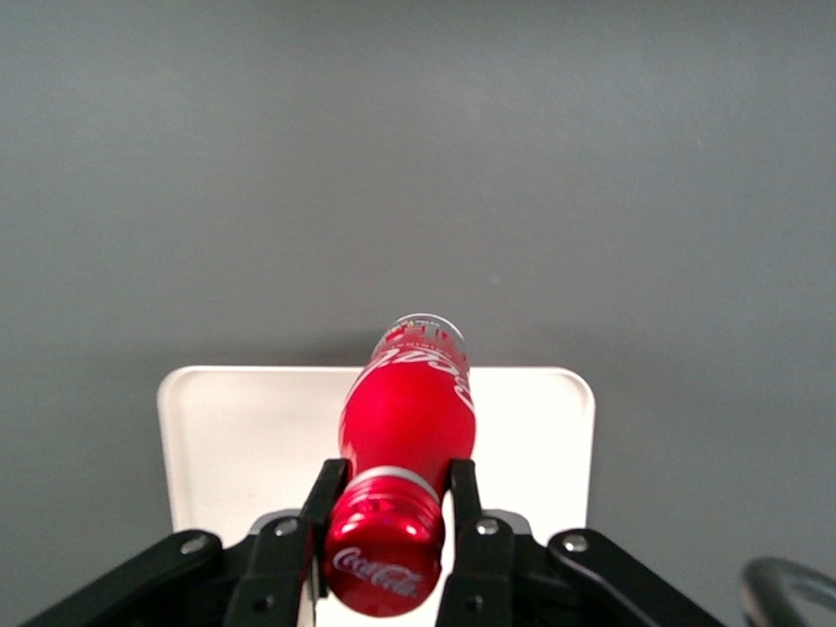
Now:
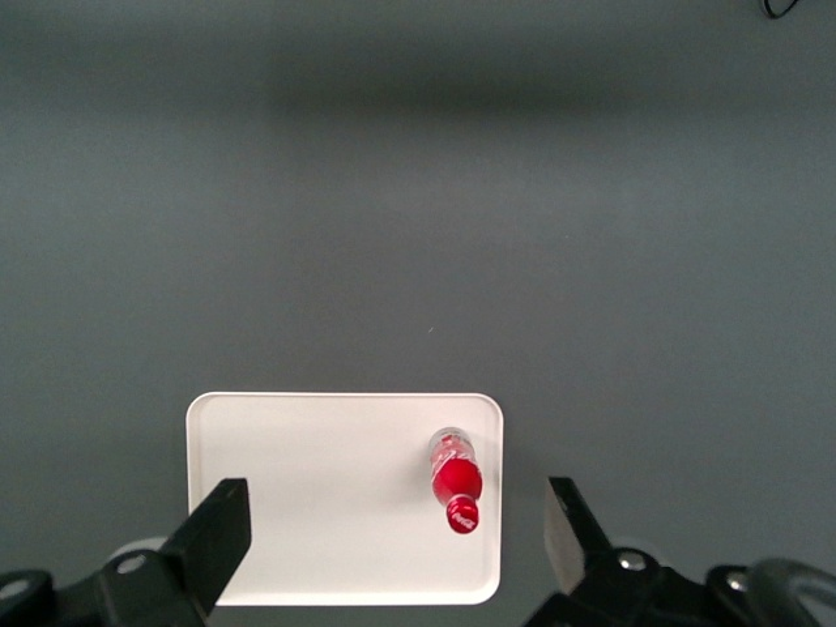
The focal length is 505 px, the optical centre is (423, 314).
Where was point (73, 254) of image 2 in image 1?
out of view
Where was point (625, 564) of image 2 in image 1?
on the gripper
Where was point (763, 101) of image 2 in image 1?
out of view
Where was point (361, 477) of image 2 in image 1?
hidden
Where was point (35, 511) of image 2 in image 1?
out of view
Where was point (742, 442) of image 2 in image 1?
out of view
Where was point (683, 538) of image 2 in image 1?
out of view
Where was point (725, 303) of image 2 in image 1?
out of view
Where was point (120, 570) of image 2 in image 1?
on the gripper
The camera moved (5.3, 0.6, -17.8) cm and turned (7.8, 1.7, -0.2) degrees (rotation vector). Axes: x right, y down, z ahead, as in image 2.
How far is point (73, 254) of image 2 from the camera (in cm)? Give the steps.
Match in image 1: out of view, so can't triangulate
Depth by eye ≈ 58.7 cm
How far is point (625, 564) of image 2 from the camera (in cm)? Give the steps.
Match in image 1: it moves with the camera, so can't triangulate
Depth by eye ≈ 9.2 cm
